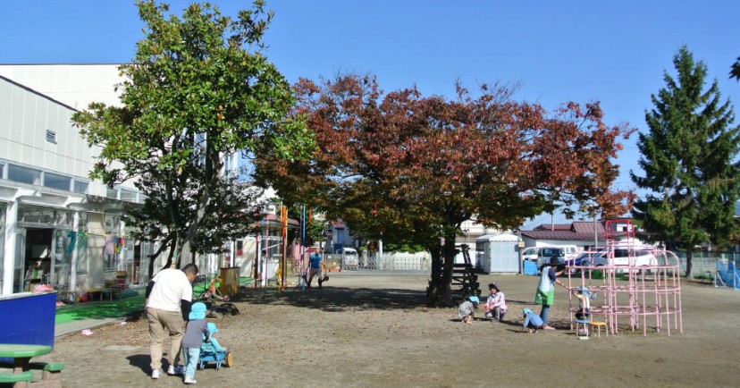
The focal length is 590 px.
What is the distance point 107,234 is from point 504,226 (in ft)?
40.6

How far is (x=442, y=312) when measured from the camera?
56.1 feet

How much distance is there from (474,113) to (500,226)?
3658 mm

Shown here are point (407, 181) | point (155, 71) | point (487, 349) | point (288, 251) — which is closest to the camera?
point (487, 349)

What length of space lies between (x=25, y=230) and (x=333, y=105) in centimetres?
889

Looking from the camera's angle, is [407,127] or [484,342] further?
[407,127]

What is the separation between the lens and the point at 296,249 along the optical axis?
53781 millimetres

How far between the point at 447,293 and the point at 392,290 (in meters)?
8.00

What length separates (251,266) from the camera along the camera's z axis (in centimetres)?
3297

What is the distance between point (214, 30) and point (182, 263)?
533cm

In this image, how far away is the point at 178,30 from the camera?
1275 cm

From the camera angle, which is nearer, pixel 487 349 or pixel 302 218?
pixel 487 349

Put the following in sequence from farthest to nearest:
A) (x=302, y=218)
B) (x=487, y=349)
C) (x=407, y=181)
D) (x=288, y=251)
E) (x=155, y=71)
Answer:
(x=288, y=251) > (x=302, y=218) > (x=407, y=181) > (x=155, y=71) > (x=487, y=349)

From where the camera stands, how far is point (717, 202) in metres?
34.7

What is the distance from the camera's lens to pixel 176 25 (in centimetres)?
1279

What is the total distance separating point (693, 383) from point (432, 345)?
451cm

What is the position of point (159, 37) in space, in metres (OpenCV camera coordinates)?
(-4.51, -3.34, 12.73)

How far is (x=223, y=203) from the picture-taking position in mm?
17484

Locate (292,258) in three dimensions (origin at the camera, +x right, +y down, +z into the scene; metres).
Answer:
(-5.05, 4.23, 38.84)

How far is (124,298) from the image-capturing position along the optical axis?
63.8 feet

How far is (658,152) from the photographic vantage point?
3562 centimetres

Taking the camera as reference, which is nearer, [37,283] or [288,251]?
[37,283]

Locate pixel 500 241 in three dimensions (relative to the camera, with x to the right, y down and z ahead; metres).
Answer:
(9.16, 3.34, 41.59)
